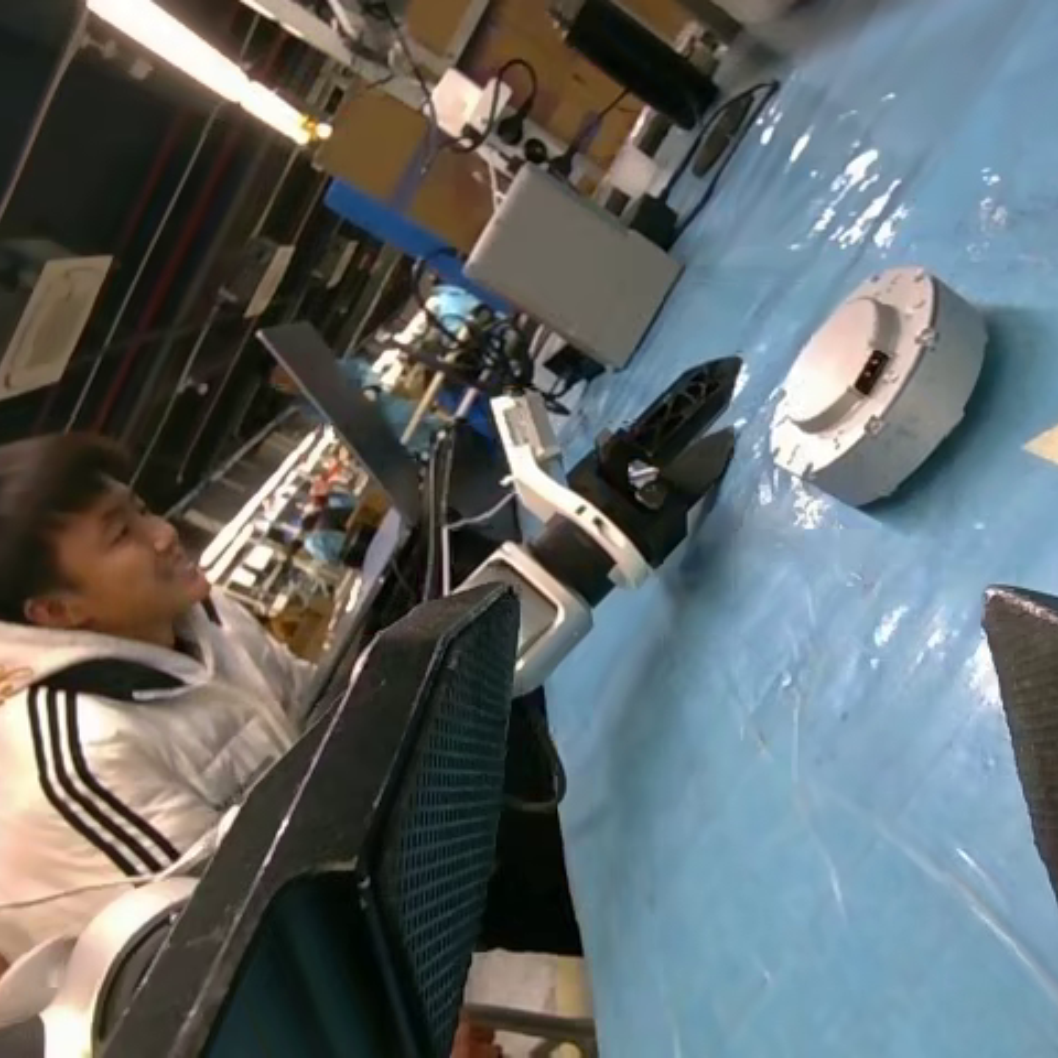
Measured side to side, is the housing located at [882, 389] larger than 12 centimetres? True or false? false
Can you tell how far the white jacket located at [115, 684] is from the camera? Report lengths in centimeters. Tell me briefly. Somewhere near 95.9 centimetres.
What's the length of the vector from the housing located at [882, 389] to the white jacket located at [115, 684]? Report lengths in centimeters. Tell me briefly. That's roughly 97.9 centimetres.
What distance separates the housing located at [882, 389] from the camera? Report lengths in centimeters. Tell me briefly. Maybe 28.6 centimetres.
